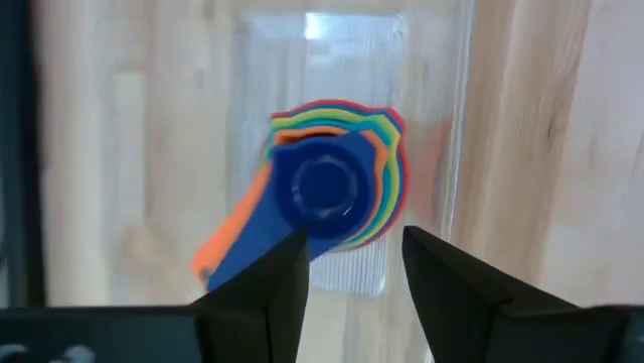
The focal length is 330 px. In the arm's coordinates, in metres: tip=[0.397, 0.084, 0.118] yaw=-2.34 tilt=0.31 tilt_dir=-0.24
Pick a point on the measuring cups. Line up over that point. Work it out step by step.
Measuring cups: at (385, 187)
Going straight down, the gripper lands at: (362, 216)
Offset right in the image ≈ 0.012 m
Offset up in the image ≈ 0.014 m
Image right, in the arm's axes = (cos(yaw), sin(yaw)) = (cos(-2.34), sin(-2.34)) = (-0.696, -0.718)
Image up, in the arm's axes = (-sin(yaw), cos(yaw)) = (0.718, -0.696)
Move = offset right × image right + offset up × image up = 0.012 × (-0.696, -0.718) + 0.014 × (0.718, -0.696) = (0.002, -0.018) m
New position = tip + move = (0.397, 0.084) + (0.002, -0.018) = (0.399, 0.066) m
Length of the move = √(0.002² + (-0.018)²) = 0.018 m
Lined up before moving (within 0.02 m)? 0.018 < 0.02, so yes
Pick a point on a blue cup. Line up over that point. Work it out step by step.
Blue cup: at (324, 187)
Going straight down, the gripper lands at: (362, 216)
Offset right in the image ≈ -0.019 m
Offset up in the image ≈ 0.014 m
Image right, in the arm's axes = (cos(yaw), sin(yaw)) = (cos(-2.34), sin(-2.34)) = (-0.696, -0.718)
Image up, in the arm's axes = (-sin(yaw), cos(yaw)) = (0.718, -0.696)
Move = offset right × image right + offset up × image up = -0.019 × (-0.696, -0.718) + 0.014 × (0.718, -0.696) = (0.023, 0.004) m
New position = tip + move = (0.397, 0.084) + (0.023, 0.004) = (0.420, 0.088) m
Length of the move = √(0.023² + 0.004²) = 0.023 m
Lined up before moving (within 0.02 m)? 0.023 ≥ 0.02, so no
